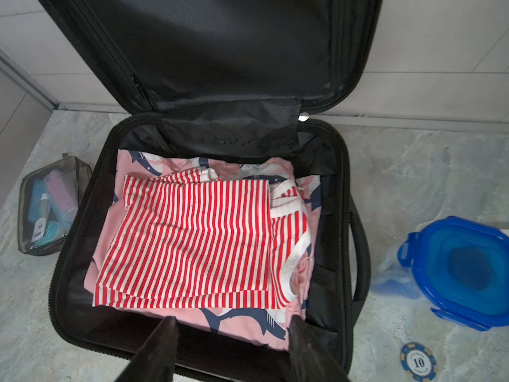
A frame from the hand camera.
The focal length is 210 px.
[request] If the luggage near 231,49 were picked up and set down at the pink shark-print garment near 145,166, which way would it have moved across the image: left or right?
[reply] Left.
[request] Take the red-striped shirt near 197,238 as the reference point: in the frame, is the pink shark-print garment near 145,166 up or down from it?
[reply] Up.
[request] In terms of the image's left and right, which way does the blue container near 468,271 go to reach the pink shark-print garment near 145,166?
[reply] Left.
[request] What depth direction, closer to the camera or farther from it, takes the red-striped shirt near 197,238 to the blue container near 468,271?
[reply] Closer.
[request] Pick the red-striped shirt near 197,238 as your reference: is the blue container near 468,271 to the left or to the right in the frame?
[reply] Right.
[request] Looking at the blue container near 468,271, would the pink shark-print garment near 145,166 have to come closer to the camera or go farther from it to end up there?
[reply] Closer.
